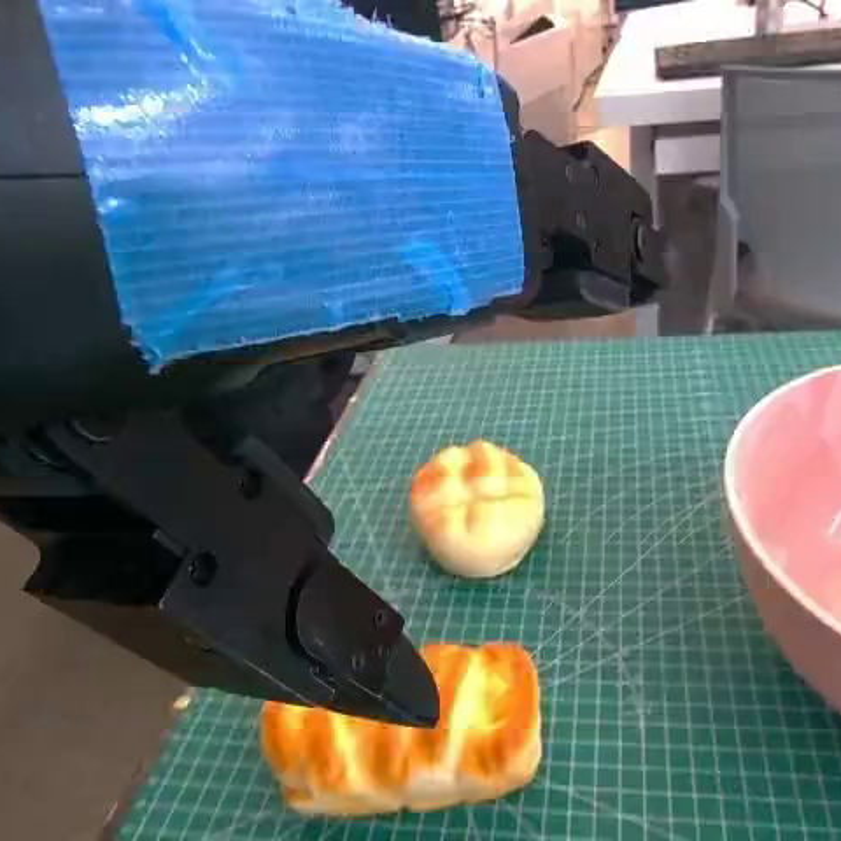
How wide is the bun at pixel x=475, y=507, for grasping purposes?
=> Roughly 7.3 cm.
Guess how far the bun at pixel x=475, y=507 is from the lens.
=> That's 35.2 cm.
